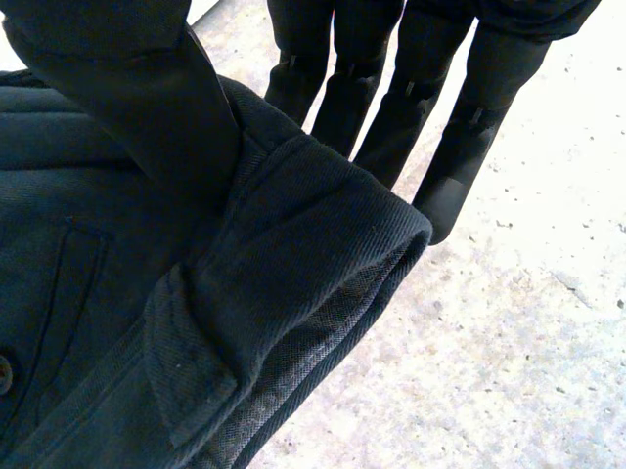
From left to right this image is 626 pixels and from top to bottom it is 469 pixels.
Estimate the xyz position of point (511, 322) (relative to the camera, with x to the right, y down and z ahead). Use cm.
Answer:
(30.5, 13.9, 58.0)

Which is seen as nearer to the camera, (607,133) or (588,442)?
(588,442)

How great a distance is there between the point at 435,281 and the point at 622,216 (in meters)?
0.294

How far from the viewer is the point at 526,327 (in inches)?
22.61

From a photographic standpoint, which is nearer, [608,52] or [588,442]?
[588,442]

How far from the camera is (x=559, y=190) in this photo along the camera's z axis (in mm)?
608

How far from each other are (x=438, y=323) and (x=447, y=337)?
0.024 m

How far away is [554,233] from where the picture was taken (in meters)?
0.596

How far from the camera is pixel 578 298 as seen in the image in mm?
567

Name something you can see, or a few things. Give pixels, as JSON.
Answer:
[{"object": "garment", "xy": [275, 323]}]

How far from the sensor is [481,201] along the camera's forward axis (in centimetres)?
63.2

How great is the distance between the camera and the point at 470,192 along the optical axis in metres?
0.640

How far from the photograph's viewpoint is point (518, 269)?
1.954ft

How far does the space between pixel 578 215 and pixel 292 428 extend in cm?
56.1

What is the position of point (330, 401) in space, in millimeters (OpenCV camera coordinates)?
(33, 271, 613)

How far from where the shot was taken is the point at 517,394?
0.557 meters

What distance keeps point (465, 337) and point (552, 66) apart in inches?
19.21
